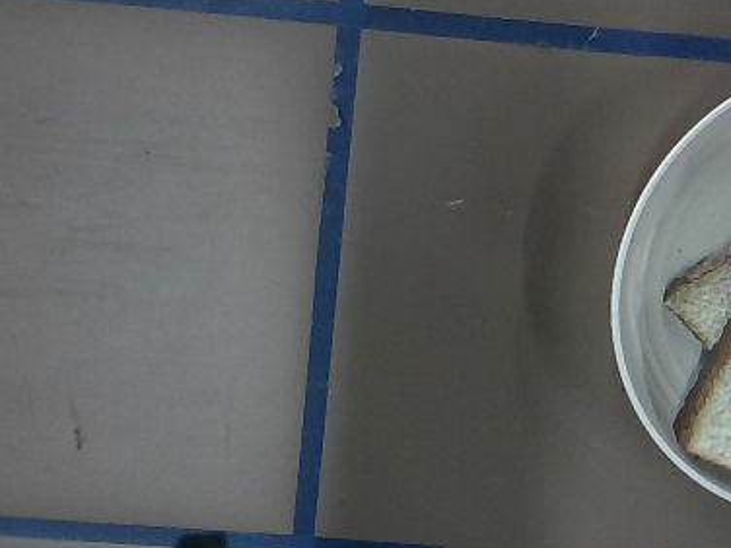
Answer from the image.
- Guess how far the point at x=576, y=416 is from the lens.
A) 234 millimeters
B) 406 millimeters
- B)
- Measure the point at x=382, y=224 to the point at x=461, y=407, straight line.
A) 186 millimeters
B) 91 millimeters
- B)
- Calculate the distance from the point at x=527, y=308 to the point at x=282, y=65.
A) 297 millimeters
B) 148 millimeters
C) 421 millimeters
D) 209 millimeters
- B)
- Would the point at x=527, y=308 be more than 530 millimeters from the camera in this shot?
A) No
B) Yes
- A)
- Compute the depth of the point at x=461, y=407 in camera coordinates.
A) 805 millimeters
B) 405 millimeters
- B)
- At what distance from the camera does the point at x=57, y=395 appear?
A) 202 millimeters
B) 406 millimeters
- B)
